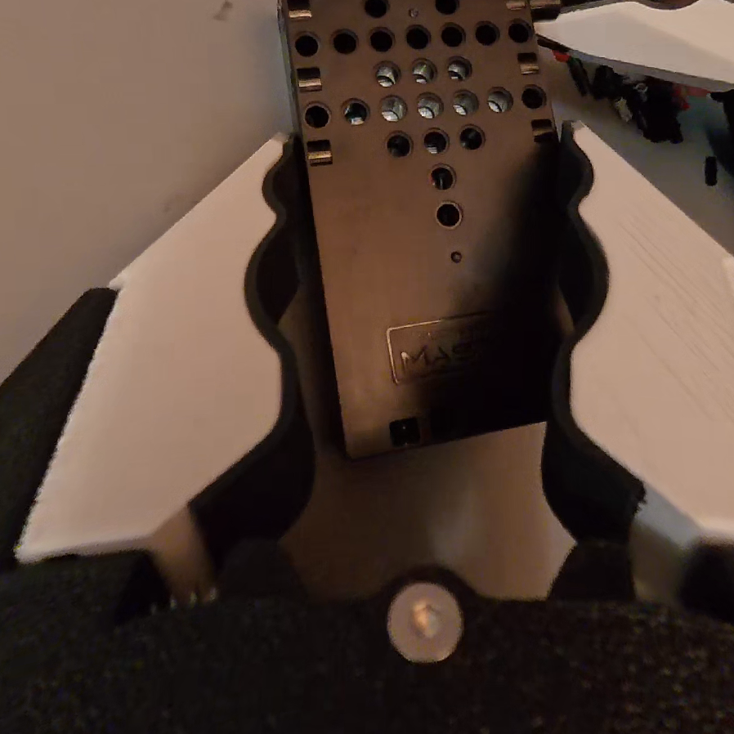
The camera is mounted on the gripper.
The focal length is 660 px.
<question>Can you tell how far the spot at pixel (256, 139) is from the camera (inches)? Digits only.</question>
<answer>5.7</answer>
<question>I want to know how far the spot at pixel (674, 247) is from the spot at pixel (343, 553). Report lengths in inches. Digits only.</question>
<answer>3.8</answer>
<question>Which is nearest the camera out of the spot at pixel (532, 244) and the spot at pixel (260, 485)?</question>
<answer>spot at pixel (260, 485)</answer>
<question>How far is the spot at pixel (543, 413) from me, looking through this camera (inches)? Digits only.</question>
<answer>5.3</answer>
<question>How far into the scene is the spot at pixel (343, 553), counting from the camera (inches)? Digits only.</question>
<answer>6.1</answer>
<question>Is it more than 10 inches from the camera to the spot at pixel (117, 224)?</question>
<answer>No</answer>
